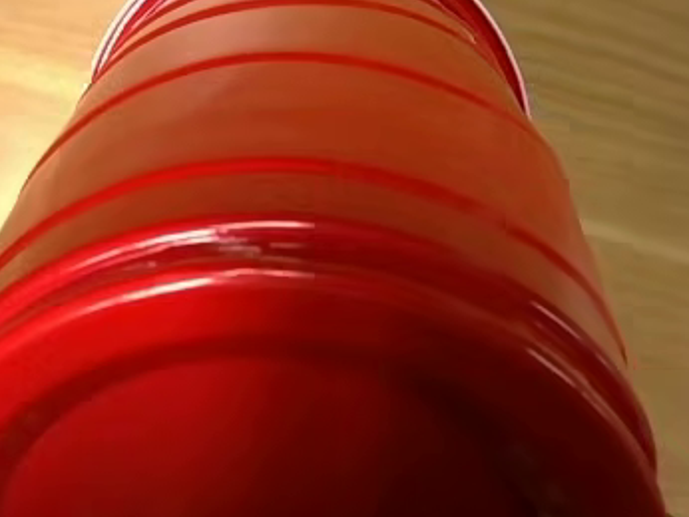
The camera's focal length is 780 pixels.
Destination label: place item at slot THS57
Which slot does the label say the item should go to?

Slot THS57

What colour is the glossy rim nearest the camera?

The glossy rim is red.

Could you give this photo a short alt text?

Close-up of a shiny, ridged rounded object

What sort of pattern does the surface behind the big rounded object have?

It has a wood-grain pattern with light and darker streaks.

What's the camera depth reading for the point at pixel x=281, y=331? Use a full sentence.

By my estimate, the point at pixel x=281, y=331 is 5.2 cm from the camera.

